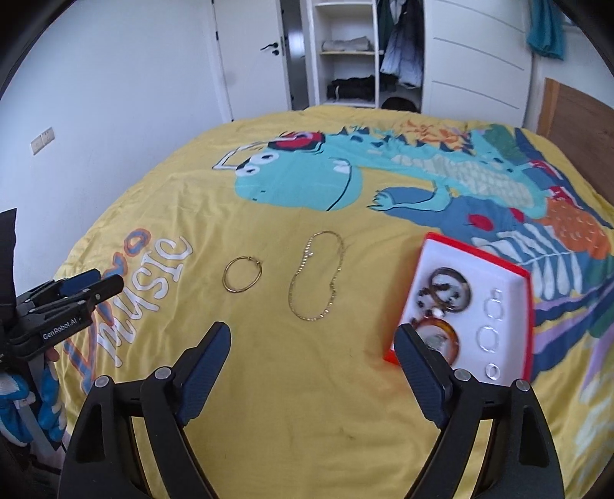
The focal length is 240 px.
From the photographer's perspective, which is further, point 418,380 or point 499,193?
point 499,193

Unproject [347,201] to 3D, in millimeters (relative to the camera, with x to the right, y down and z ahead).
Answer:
(72, -123, 465)

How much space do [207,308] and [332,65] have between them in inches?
71.80

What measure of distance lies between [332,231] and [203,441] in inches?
14.80

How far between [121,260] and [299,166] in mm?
499

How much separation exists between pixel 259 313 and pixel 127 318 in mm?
243

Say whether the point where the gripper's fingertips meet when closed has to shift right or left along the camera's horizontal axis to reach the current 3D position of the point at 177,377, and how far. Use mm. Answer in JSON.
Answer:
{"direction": "left", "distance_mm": 49}

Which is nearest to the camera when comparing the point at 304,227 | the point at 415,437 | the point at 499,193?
the point at 415,437

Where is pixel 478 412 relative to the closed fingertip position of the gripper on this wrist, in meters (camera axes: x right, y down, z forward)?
(0.051, 0.010, -0.080)

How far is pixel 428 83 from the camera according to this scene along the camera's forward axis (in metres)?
0.96

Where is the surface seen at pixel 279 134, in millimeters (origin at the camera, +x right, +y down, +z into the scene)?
(-124, -485, 799)

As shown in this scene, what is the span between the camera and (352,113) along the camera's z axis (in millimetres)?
891

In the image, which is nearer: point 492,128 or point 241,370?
point 241,370

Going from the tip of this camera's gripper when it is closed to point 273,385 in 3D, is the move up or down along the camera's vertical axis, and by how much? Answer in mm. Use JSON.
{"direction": "down", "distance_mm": 109}

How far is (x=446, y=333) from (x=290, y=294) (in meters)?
0.23

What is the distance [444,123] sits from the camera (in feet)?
2.67

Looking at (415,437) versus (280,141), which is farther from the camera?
(280,141)

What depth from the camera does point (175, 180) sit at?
621 millimetres

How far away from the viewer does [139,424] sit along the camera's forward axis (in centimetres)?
19.6

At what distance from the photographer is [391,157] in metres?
0.59

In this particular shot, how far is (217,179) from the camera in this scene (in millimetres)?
586

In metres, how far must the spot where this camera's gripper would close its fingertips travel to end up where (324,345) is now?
0.17

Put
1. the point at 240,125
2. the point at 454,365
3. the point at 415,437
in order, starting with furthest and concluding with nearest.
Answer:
the point at 240,125 → the point at 454,365 → the point at 415,437

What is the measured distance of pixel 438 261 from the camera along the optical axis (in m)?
0.34

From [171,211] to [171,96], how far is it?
1.67 m

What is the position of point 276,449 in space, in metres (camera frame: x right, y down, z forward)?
(-0.039, 0.204, 0.196)

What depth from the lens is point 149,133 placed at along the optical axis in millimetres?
1266
